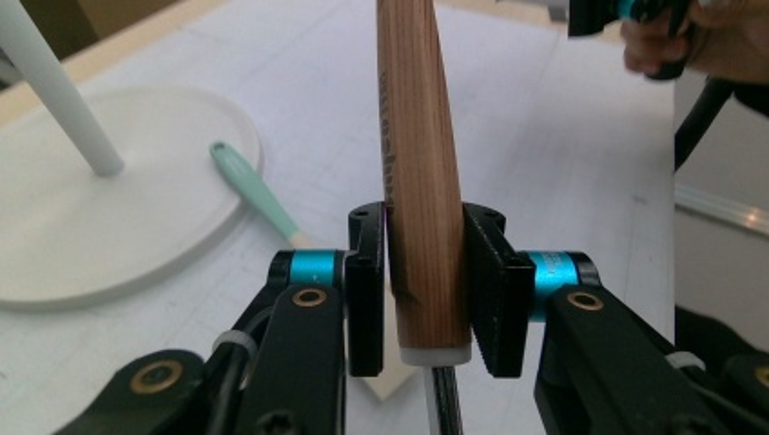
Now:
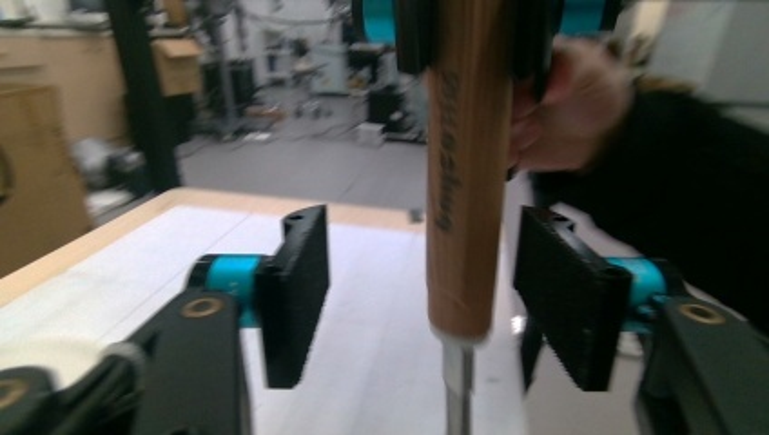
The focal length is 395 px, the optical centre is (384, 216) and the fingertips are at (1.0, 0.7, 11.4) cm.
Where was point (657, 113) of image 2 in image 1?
out of view
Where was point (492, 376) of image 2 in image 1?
[639, 195]
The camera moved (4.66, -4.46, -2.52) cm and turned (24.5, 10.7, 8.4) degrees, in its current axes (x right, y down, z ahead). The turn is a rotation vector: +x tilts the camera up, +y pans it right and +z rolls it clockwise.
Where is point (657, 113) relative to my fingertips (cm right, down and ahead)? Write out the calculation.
Match in image 1: out of view, so can't triangulate
Depth ≈ 23.0 cm
Right of the camera ≈ 16.1 cm
Down from the camera ≈ -6.1 cm
From the fingertips = (right, down, depth) − fingertips = (16.1, -6.1, 23.0) − (1.0, 0.7, 11.4) = (15.1, -6.8, 11.6) cm
Between the fingers? no
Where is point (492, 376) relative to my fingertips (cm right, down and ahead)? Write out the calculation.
Match in image 1: (639, 195)
Lens distortion: small
Without the rotation = (639, 195) rotated by (-24.5, -10.7, -8.4) degrees = (561, 333)
Shift in x = 561 − 492 = 69 px
Pixels from centre = 561 − 384 = 177 px
Depth = (focal length × move right − pixels from centre × move ahead) / shift = (395 × 4.66 − 177 × (-2.52)) / 69 = (1840.7 − (-446.04)) / 69 = 2286.74 / 69 = 33.1 cm
Right of the camera = (x − centre x) × depth / focal length = (492 − 384) × 33.1 / 395 = 9.1 cm
Down from the camera = (y − centre y) × depth / focal length = (376 − 216) × 33.1 / 395 = 13.4 cm
From the fingertips = (right, down, depth) − fingertips = (9.1, 13.4, 33.1) − (1.0, 0.7, 11.4) = (8.1, 12.7, 21.7) cm
Between the fingers? no
